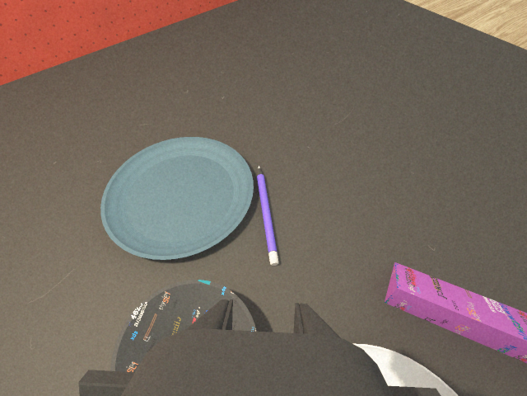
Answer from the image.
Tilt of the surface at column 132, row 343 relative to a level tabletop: 40 degrees
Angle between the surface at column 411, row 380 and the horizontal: 17 degrees
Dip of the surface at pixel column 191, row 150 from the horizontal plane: 22 degrees
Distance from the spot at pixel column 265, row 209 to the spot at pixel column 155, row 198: 0.13 metres
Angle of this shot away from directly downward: 36 degrees
